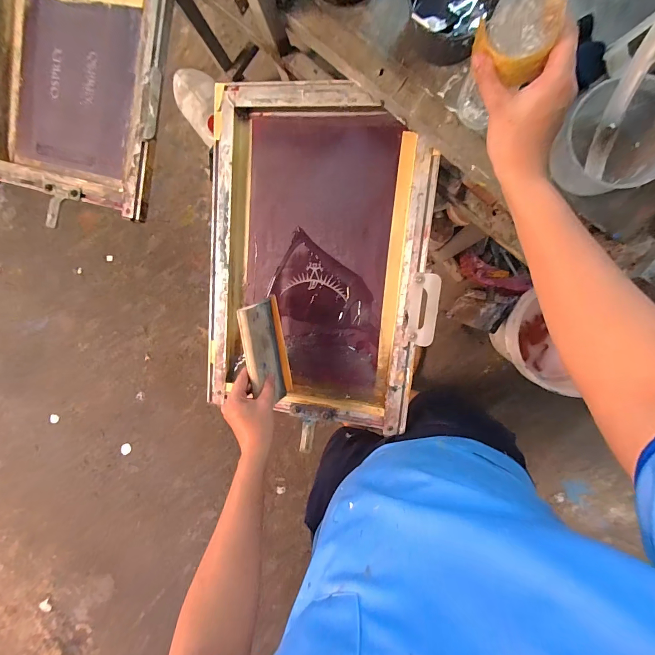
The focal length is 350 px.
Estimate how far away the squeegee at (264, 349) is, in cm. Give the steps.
Edge pixels: (257, 302), (276, 402)
Real size ≈ 17.8 cm
Size in pixels = √((276 − 257)² + (402 − 302)²) = 102 px
Depth = focal length × real size ÷ size in pixels = 350 × 17.8 ÷ 102 = 61.1 cm
